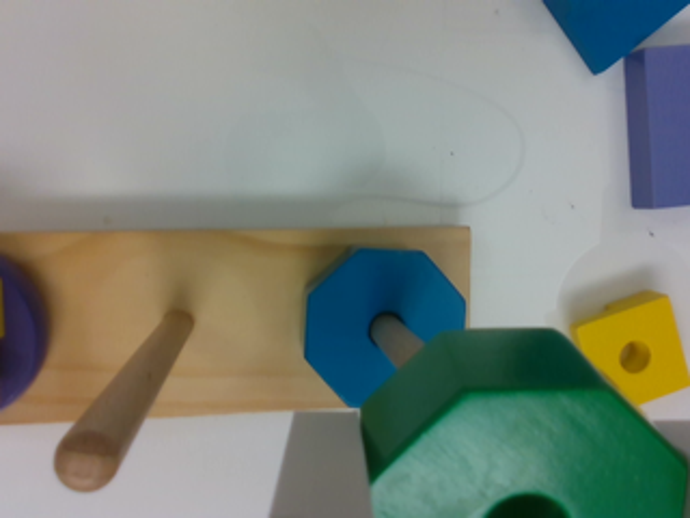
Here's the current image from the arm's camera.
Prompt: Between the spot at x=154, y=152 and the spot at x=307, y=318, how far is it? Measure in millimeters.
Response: 111 millimeters

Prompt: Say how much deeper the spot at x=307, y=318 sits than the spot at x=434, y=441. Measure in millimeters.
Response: 176 millimeters

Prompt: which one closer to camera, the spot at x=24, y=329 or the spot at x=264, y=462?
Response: the spot at x=24, y=329

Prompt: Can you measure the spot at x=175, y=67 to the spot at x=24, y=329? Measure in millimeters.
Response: 138 millimeters

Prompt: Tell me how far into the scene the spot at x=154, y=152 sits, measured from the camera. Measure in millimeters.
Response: 321 millimeters

